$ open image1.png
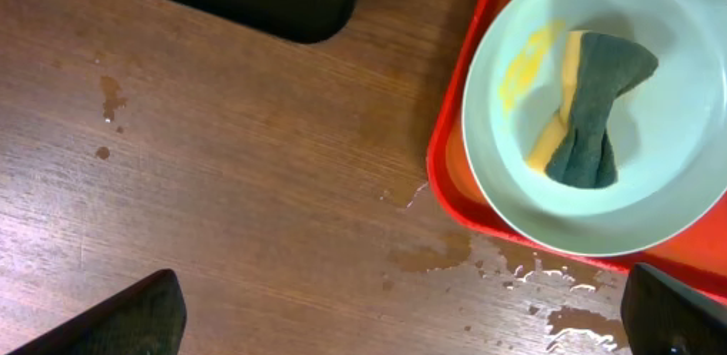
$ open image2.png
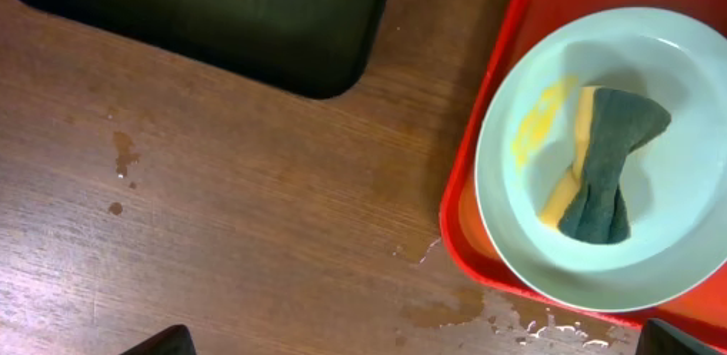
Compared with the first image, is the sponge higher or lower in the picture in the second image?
lower
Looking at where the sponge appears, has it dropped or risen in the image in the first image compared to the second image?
risen
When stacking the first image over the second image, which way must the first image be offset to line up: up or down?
down
